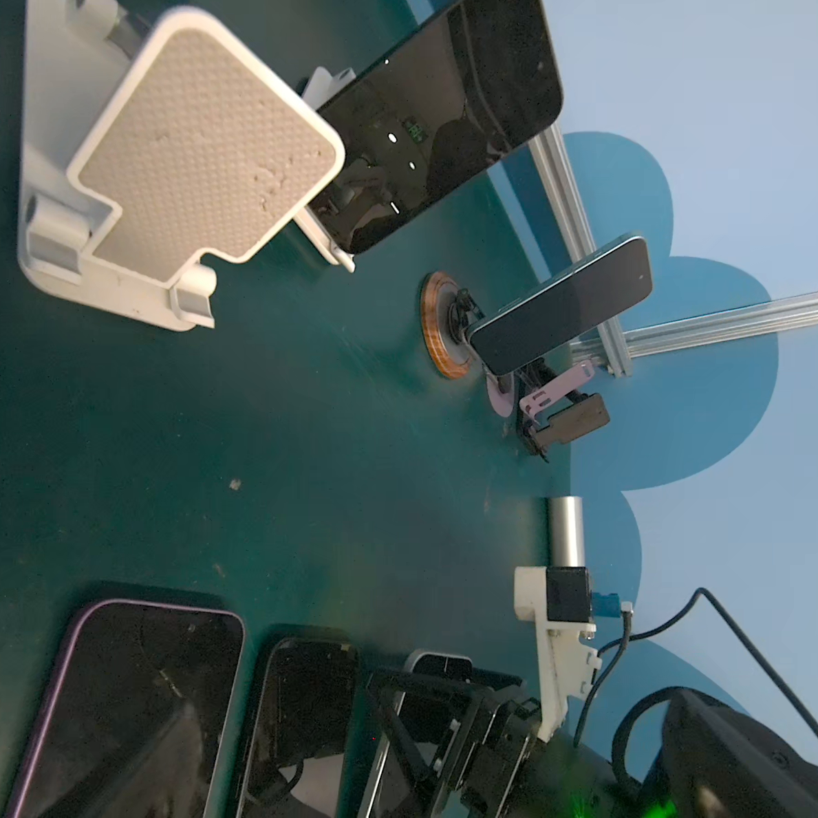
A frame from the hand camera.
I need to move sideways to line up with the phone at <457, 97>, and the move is sixteen millimetres to the right.
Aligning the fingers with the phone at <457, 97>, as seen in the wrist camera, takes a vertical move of one hundred thirty millimetres up.
